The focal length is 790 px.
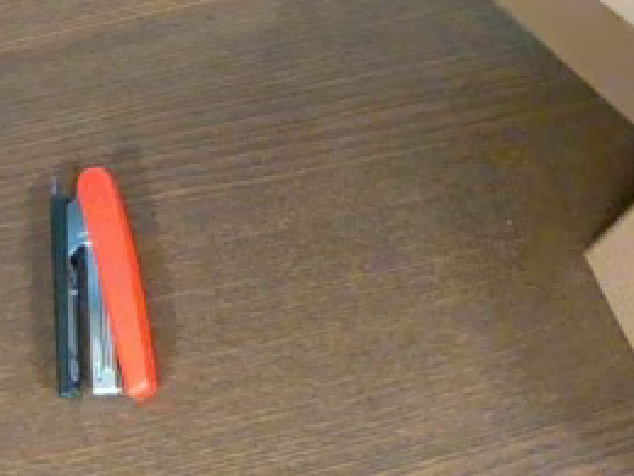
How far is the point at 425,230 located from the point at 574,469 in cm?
11.5

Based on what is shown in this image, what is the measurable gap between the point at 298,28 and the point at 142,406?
19.9 cm

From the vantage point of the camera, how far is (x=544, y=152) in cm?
37.4

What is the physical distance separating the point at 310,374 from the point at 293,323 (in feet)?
0.077

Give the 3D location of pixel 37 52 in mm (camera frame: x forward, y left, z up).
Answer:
(396, 145, 96)

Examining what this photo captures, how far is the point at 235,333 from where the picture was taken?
1.141ft

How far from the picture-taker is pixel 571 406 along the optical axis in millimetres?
337

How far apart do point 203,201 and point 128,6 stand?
11.8cm

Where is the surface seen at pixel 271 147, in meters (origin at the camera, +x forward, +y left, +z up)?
(0.377, 0.023, 0.043)

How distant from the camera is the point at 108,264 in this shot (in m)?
0.336

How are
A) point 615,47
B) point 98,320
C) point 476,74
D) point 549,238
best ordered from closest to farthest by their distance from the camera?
point 615,47 < point 98,320 < point 549,238 < point 476,74

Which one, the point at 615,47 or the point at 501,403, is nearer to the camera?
the point at 615,47

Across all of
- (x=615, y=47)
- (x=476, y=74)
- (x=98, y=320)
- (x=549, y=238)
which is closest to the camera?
(x=615, y=47)

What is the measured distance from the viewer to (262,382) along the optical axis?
34.1cm

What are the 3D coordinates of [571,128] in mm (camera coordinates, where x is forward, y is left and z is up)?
(378, -114, 50)

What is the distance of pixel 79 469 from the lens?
0.328 m

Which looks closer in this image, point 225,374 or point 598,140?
point 225,374

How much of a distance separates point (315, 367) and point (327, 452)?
0.118 ft

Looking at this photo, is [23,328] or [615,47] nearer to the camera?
[615,47]

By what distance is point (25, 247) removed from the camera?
36.2cm

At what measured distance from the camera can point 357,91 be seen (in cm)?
38.6

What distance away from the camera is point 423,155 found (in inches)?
14.74

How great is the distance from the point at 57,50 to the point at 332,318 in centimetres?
19.8
